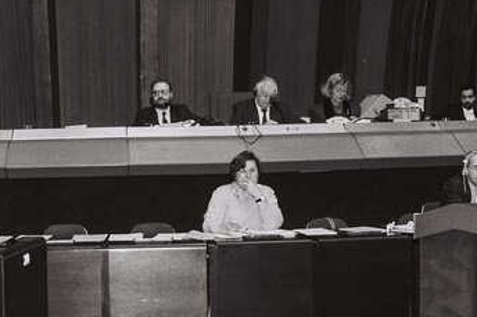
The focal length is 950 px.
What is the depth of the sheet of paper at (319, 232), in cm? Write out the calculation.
Edges: (296, 232), (336, 231)
Physical size ≈ 26.2 cm
Size in the image = √((336 − 296)² + (232 − 231)²) = 40 px
Distance from the camera = focal length × physical size / size in the image = 950 × 26.2 / 40 = 622.2 cm
